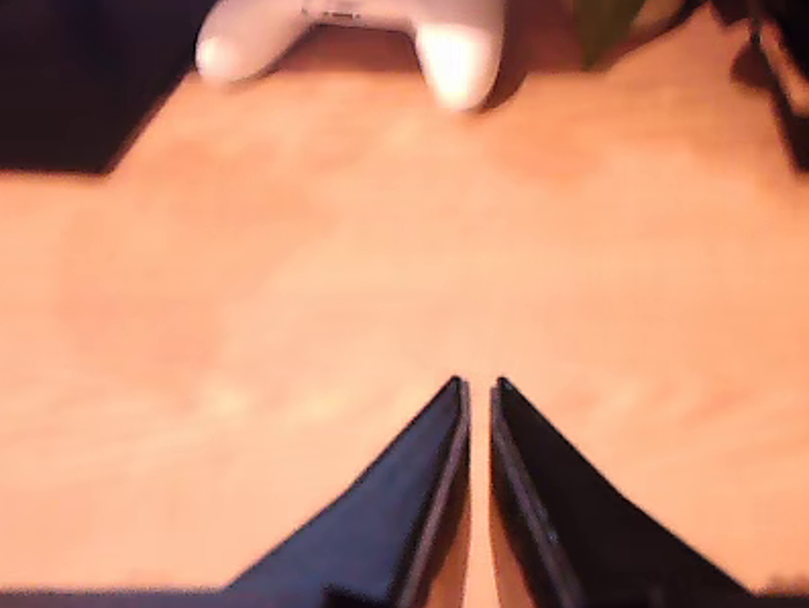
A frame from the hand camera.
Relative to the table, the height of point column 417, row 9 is 0.041 m.
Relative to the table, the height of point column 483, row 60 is 0.026 m.
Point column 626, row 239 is 0.000 m above the table.
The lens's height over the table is 0.250 m.
